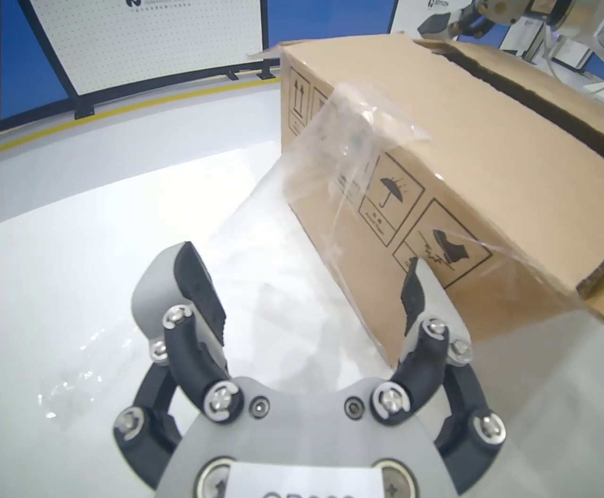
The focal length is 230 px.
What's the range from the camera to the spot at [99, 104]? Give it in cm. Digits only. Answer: 154.3
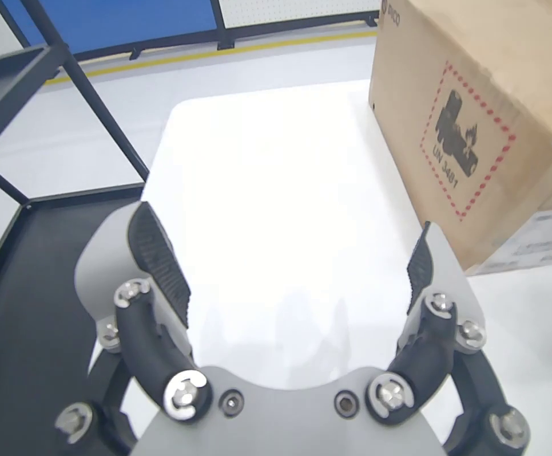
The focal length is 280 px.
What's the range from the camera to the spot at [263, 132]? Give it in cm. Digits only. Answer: 39.6
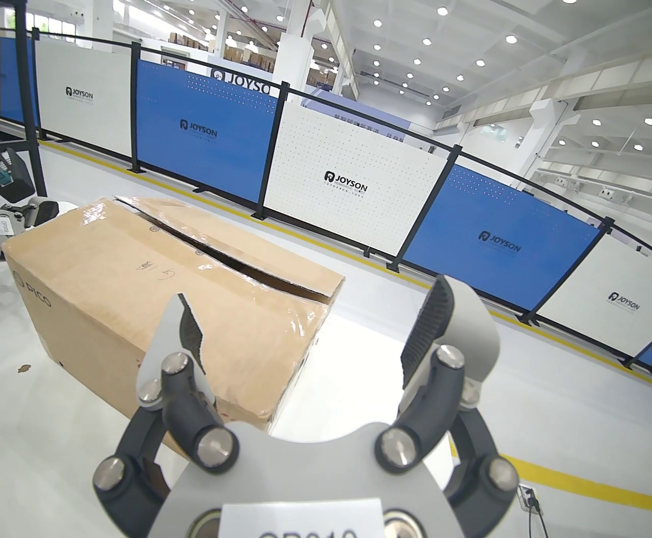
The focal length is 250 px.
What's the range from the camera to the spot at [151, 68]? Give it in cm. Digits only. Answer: 204.0
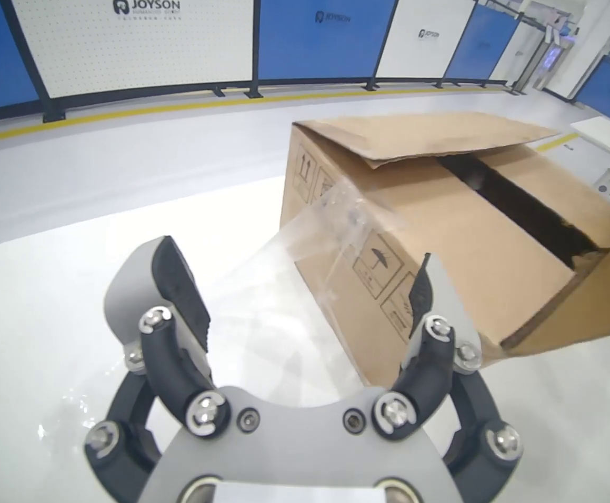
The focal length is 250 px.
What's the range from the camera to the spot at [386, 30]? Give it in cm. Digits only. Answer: 238.4
